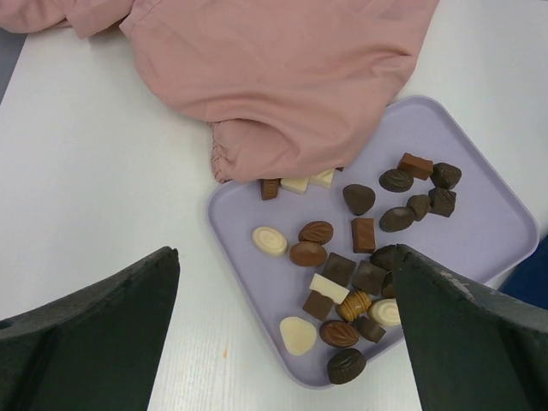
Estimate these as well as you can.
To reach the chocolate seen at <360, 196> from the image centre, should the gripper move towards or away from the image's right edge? Towards
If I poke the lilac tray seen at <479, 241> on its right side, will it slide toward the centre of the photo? Yes
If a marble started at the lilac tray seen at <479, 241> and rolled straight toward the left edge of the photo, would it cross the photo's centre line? Yes
